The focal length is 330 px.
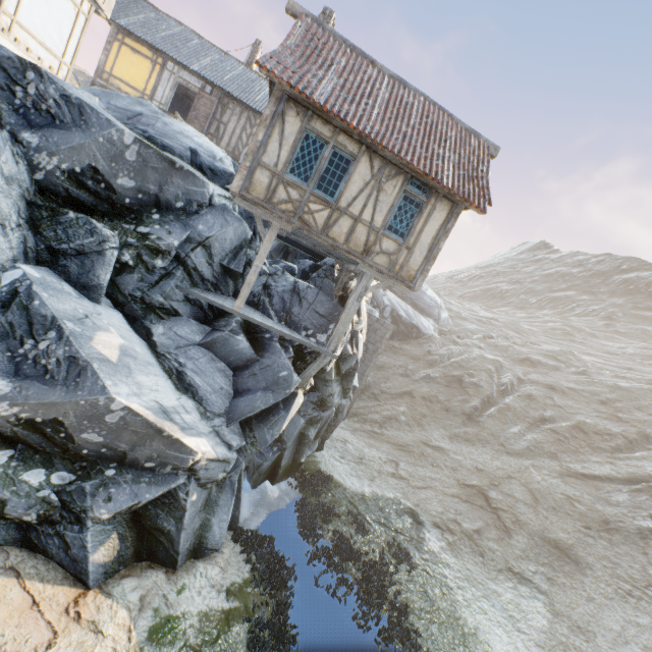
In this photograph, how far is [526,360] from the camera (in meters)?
38.4

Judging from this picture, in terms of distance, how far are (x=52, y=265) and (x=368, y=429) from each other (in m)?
20.4

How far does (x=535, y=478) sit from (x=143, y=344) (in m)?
23.2

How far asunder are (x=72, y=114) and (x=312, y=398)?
1168cm

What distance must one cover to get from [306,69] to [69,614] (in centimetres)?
1339

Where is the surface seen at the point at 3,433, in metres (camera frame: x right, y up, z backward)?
(-6.09, -2.03, -6.15)

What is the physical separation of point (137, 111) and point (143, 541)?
12.0 meters

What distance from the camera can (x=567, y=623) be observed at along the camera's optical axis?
1237 cm

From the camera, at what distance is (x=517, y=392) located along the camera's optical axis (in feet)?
101

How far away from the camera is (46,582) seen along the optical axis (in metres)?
6.24

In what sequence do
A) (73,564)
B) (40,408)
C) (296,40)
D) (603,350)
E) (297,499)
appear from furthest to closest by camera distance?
(603,350) → (297,499) → (296,40) → (73,564) → (40,408)

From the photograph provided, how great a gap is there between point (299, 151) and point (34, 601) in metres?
11.3

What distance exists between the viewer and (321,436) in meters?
17.3

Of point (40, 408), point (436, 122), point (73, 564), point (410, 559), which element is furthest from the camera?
point (410, 559)

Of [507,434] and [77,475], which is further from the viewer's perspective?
[507,434]

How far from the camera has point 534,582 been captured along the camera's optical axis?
545 inches

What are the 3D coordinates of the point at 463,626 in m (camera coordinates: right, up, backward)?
(4.66, -10.20, -11.09)

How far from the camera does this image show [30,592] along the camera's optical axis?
5.95 metres

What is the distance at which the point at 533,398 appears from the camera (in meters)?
29.2

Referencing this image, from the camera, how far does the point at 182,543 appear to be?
8.41m

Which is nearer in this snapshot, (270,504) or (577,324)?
(270,504)

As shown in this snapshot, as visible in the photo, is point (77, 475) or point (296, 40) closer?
point (77, 475)

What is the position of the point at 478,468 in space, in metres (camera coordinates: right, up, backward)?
(9.56, -8.92, -20.47)
